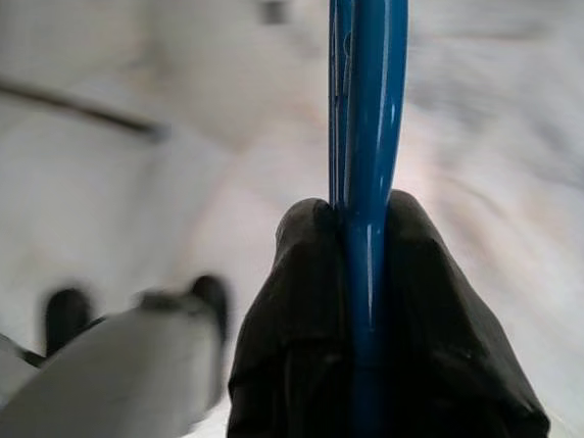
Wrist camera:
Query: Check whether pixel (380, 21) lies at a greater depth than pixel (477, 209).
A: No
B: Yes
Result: A
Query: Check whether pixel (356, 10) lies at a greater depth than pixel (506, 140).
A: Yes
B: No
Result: B
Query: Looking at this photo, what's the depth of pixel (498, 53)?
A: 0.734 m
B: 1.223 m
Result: A
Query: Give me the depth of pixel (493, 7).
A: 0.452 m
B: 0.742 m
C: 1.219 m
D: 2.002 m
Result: B
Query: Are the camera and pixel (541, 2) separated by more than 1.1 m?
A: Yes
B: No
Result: B
